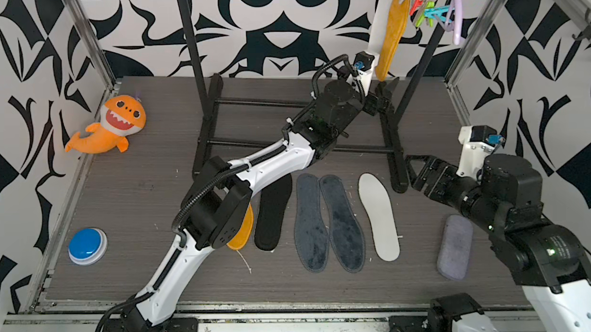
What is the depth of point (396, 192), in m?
0.97
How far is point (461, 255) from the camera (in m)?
0.83
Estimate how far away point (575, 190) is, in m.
0.78
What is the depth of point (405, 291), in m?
0.81
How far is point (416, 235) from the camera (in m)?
0.89
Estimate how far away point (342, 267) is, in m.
0.85
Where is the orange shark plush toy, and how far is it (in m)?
(120, 115), 1.025 m
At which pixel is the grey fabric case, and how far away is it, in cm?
(455, 251), 83.7 cm
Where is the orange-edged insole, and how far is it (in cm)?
(375, 196), 96.0 cm
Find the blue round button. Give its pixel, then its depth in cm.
(89, 244), 86.3 cm
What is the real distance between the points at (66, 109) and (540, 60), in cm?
124.1
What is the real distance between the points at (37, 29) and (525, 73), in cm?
124.3
